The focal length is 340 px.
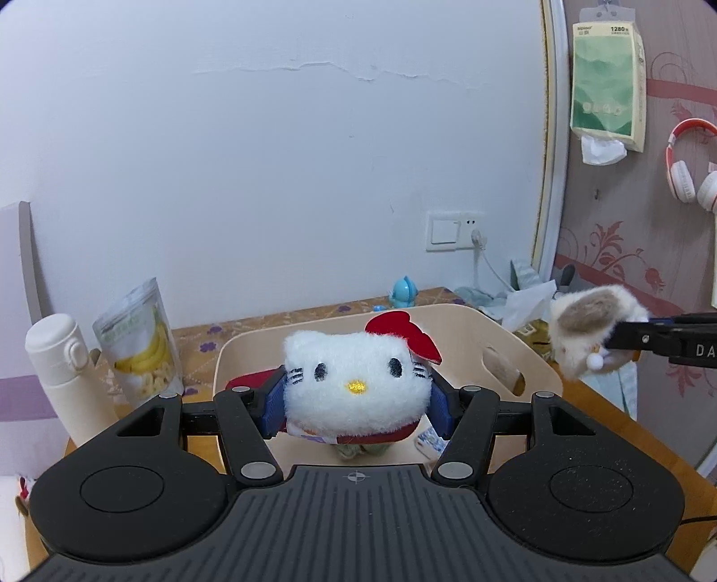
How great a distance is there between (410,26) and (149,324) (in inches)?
27.12

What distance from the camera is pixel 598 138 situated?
0.535 meters

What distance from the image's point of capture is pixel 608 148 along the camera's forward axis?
20.27 inches

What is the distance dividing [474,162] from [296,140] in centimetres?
40.3

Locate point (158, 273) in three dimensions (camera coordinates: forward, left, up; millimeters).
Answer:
(510, 346, 34)

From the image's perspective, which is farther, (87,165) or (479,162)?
(479,162)

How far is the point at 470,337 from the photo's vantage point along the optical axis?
1.302ft

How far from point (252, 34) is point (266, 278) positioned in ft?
1.456

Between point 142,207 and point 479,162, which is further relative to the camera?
point 479,162

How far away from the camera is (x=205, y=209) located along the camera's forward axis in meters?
0.508

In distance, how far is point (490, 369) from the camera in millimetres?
379

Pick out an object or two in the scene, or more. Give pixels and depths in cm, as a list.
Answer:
- white wall (269, 156): 51.7 cm

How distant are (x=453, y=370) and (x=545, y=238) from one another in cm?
63.8

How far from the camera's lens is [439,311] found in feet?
1.324

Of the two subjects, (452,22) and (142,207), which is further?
(452,22)

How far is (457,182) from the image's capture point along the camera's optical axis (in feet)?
2.248

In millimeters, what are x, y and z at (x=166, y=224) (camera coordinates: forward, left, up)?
(486, 318, 116)

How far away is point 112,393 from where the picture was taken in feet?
1.238
